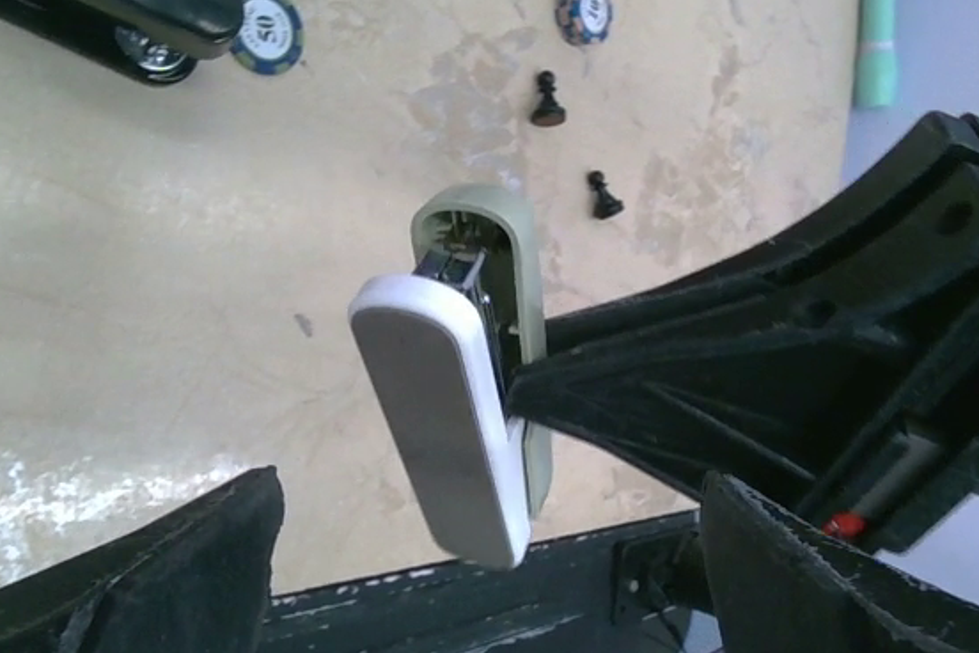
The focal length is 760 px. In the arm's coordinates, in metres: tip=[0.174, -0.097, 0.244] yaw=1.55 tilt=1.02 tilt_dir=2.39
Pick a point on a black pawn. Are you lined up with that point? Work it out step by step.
Black pawn: at (548, 116)
Spot straight below the gripper: (73, 353)
Error right in the picture ≈ 0.274 m
Error up in the picture ≈ 0.123 m
Picture right, in the arm's axes = (cos(yaw), sin(yaw)) = (cos(1.55), sin(1.55)) = (0.021, 1.000)
Picture up, in the arm's axes = (-sin(yaw), cos(yaw)) = (-1.000, 0.021)
Move = error right × picture right + error up × picture up = 0.274 × (0.021, 1.000) + 0.123 × (-1.000, 0.021) = (-0.117, 0.277) m
New position = tip + move = (0.174, -0.097) + (-0.117, 0.277) = (0.057, 0.180) m
Distance to move = √((-0.117)² + 0.277²) = 0.301 m
Lined up (within 0.02 m)? 0.301 ≥ 0.02, so no
